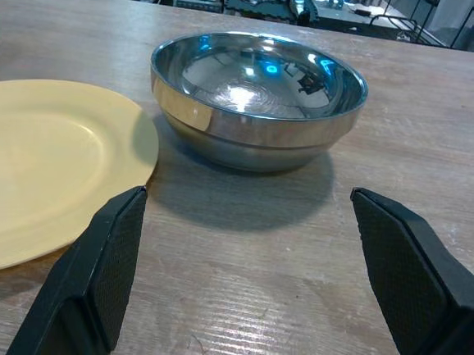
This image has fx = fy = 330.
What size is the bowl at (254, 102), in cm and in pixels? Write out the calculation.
True span ≈ 14.1 cm
Edge pixels: (154, 95), (360, 110)
Apparent span = √((360 − 154)² + (110 − 95)²) = 207 px
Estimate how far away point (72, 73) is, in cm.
36.3
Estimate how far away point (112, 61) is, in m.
0.398
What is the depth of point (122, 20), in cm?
53.9
